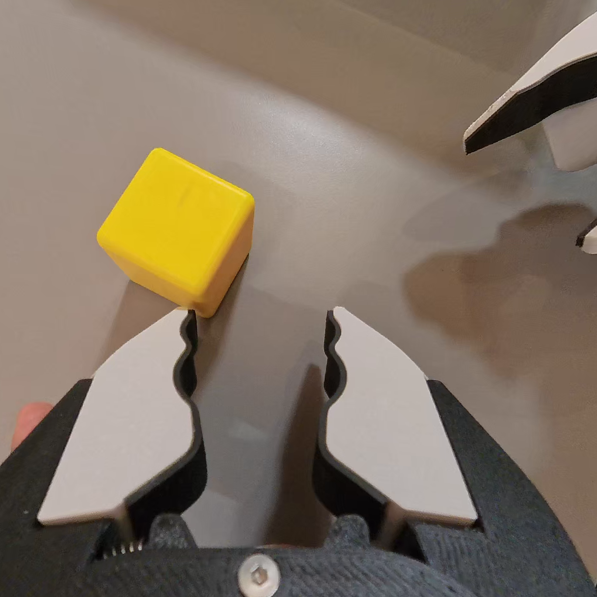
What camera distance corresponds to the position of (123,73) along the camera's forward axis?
0.594 feet

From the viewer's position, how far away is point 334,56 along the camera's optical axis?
204 millimetres

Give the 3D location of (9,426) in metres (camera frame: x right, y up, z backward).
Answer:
(-0.118, -0.053, -0.127)

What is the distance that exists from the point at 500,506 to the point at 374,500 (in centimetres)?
2.2

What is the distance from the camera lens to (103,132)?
17.1 centimetres

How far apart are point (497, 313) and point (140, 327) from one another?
6.53 inches

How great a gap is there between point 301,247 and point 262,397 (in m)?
0.072

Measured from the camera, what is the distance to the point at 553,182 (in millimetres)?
204

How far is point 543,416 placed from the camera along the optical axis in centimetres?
16.6

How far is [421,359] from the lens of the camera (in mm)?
165

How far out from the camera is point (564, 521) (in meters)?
0.154

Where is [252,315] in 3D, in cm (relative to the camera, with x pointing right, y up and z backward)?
(-2.2, -0.9, -15.7)

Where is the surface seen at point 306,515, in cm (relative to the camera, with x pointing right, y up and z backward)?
(0.3, -9.1, -13.7)

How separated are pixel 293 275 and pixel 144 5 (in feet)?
0.536

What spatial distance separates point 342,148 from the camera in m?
0.190

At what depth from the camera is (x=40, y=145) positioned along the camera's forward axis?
163 mm
